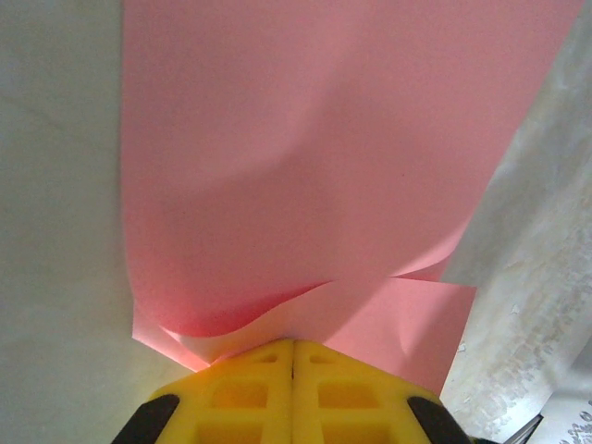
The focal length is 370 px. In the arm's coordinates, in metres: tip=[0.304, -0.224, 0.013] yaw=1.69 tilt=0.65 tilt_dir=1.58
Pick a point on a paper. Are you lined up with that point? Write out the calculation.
Paper: at (305, 157)
Spot straight below the gripper: (292, 357)
Gap right in the image ≈ 0.002 m
Gap up in the image ≈ 0.053 m
Image right, in the arm's axes = (cos(yaw), sin(yaw)) = (cos(1.69), sin(1.69)) = (-0.119, 0.993)
Image up, in the arm's axes = (-sin(yaw), cos(yaw)) = (-0.993, -0.119)
Move = gap right * image right + gap up * image up = 0.002 * (-0.119, 0.993) + 0.053 * (-0.993, -0.119) = (-0.053, -0.004) m
Target = tip + move = (0.304, -0.224) + (-0.053, -0.004) = (0.251, -0.228) m
Distance to move = sqrt((-0.053)^2 + (-0.004)^2) = 0.053 m
Lined up (within 0.02 m)? 0.053 >= 0.02, so no
